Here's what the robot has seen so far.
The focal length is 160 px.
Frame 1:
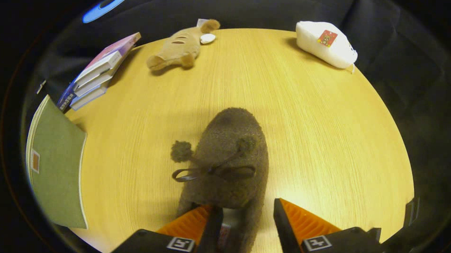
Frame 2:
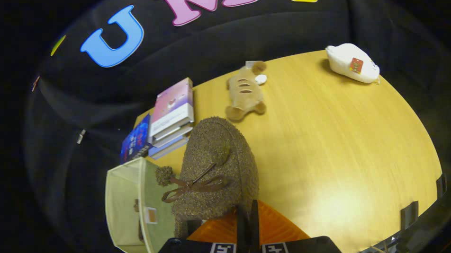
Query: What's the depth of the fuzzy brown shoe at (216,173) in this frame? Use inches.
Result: 5.2 inches
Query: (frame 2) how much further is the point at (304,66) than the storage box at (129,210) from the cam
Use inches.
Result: 5.6 inches
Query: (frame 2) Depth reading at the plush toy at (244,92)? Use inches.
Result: 17.0 inches
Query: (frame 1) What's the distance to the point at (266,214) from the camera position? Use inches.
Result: 6.4 inches
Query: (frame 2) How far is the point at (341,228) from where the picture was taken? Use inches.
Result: 6.9 inches
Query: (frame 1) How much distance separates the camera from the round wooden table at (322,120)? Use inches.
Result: 8.9 inches
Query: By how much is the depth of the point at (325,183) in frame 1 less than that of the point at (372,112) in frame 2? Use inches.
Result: 4.2 inches
